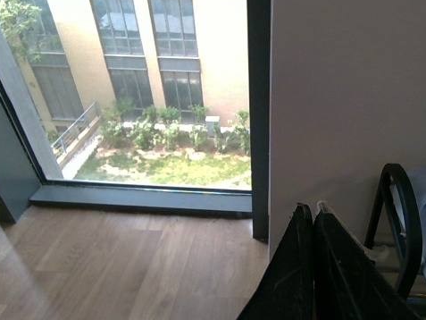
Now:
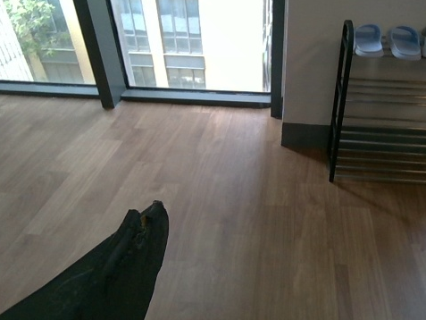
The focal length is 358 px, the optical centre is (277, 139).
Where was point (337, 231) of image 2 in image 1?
hidden
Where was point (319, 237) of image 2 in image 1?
hidden
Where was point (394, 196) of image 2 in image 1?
hidden
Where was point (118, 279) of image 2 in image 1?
on the gripper
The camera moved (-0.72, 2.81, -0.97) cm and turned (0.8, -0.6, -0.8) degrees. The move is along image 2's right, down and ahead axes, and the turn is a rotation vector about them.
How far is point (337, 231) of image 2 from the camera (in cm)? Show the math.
Same point in image 1: hidden, so can't triangulate
Estimated depth ≈ 104.8 cm
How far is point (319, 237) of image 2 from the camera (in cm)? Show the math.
Same point in image 1: hidden, so can't triangulate
Estimated depth ≈ 103.1 cm
